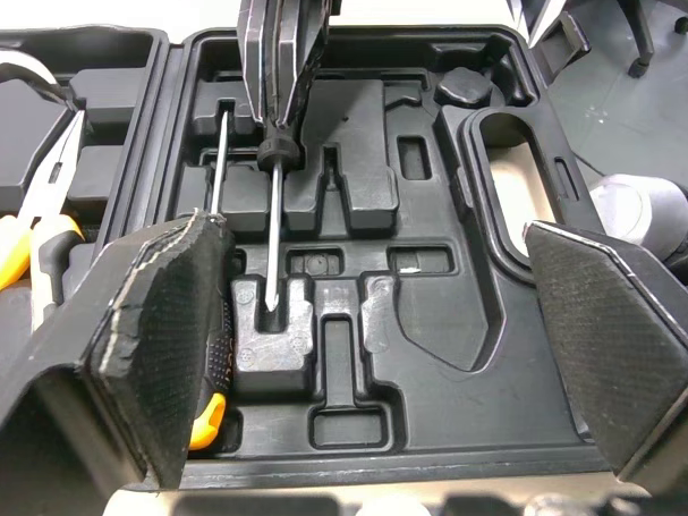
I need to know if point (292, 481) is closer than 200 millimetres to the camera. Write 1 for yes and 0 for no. 1
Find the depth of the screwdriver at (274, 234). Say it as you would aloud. One hundred sixty-nine millimetres.
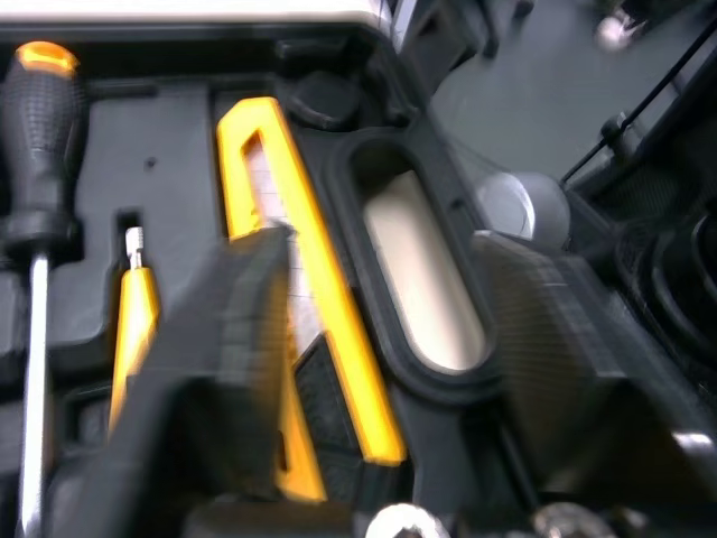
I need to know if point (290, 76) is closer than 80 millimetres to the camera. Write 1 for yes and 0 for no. 0
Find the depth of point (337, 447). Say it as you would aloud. One hundred twenty-four millimetres.
